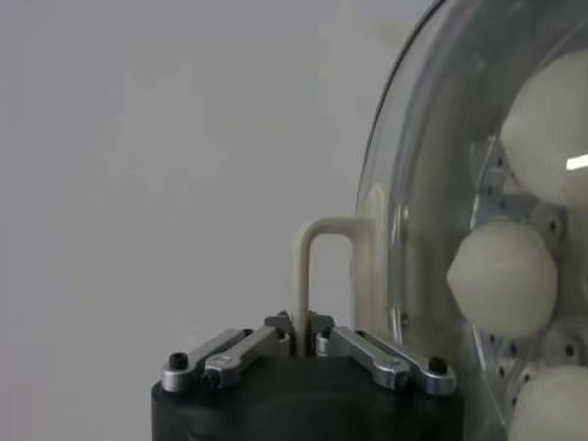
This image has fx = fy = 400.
Q: The steamed baozi near (502, 278) and pixel (41, 241): which is further from the camera?
A: Pixel (41, 241)
Q: Is pixel (517, 267) set back farther from the camera than pixel (264, 128)? Return a boolean.
A: False
Q: closer one? pixel (561, 393) / pixel (0, 106)
A: Pixel (561, 393)
Q: Pixel (143, 320): less than 81 centimeters from camera? Return a boolean.
A: True
Q: Give me the range from the camera to pixel (204, 283). Roughly is fine.
A: Roughly 50 centimeters
Q: What's the spatial distance between pixel (517, 267) and the steamed baozi near (502, 278)? Roughly is fine.
A: Roughly 1 centimeter
